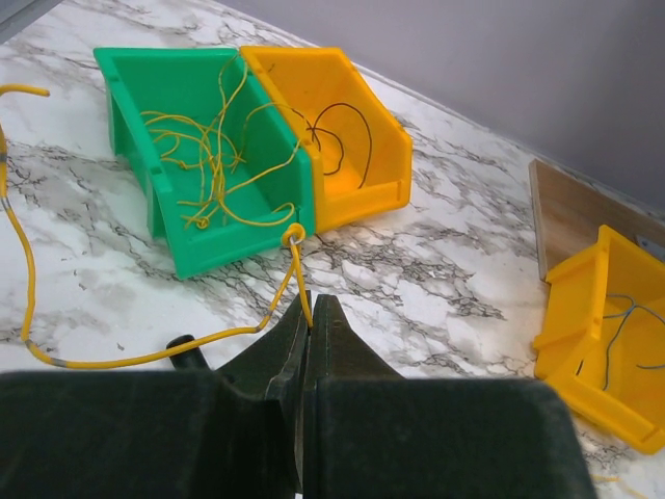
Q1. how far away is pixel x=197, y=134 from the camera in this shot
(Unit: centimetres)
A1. 38.7 centimetres

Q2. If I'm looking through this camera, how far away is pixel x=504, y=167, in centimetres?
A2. 58.2 centimetres

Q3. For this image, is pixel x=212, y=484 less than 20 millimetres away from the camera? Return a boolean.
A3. False

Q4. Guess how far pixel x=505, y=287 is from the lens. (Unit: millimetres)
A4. 449 millimetres

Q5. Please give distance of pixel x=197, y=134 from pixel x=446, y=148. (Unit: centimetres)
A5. 32.9 centimetres

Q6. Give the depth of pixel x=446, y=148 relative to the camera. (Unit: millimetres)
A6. 553 millimetres

